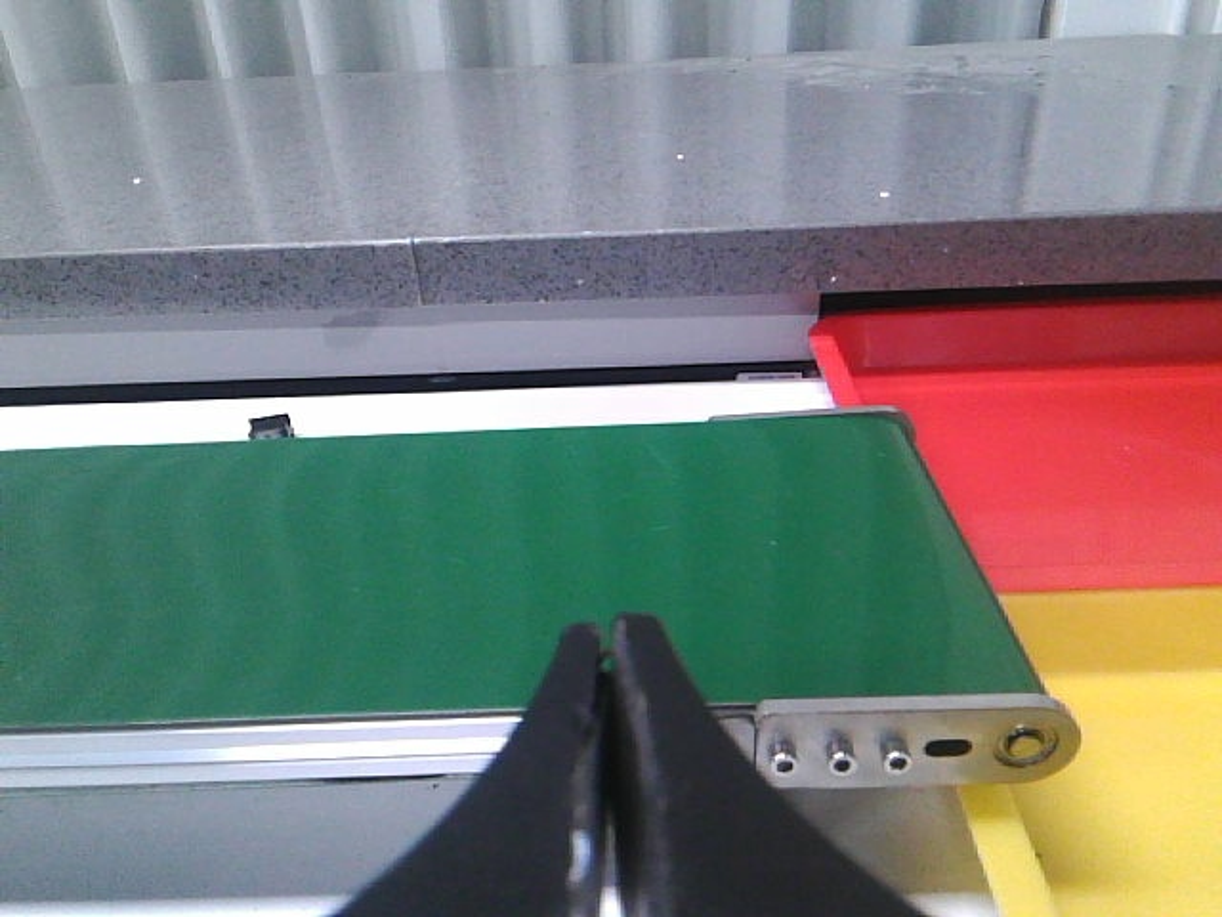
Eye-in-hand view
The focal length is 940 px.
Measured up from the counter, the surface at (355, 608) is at 0 millimetres.
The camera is 202 millimetres above the counter.
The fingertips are 109 millimetres off the counter.
